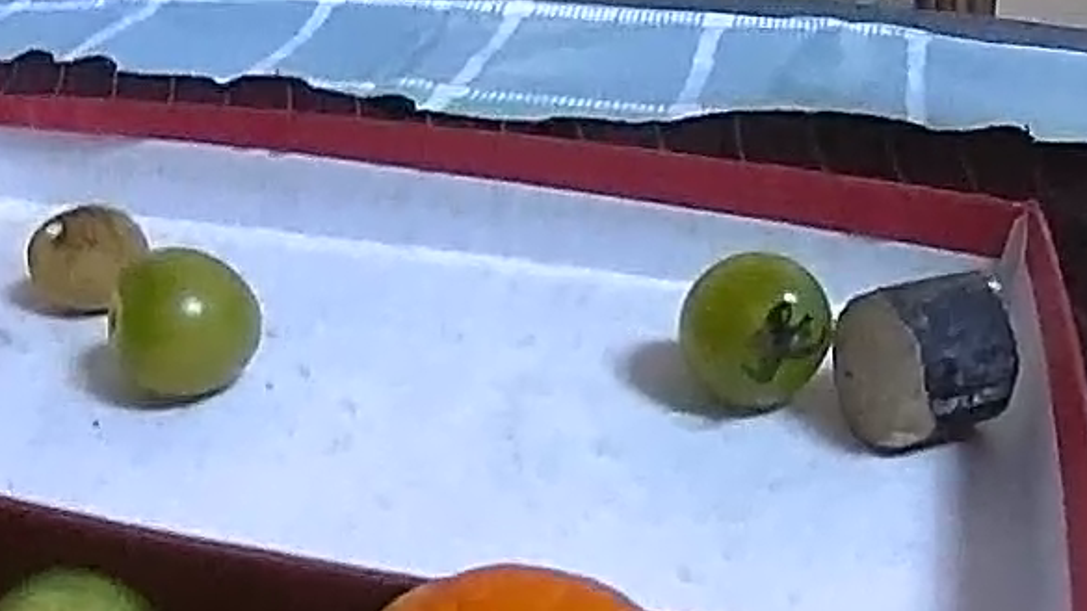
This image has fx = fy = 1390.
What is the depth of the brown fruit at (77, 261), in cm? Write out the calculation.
Actual size ≈ 3.2 cm
Endpoints: (44, 311), (114, 208)
Size in pixels = √((114 − 44)² + (311 − 208)²) = 125 px
Distance from the camera = focal length × actual size / size in pixels = 1390 × 3.2 / 125 = 35.6 cm
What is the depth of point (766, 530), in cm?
26.3
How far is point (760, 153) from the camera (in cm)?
44.7
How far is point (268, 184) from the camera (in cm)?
38.8
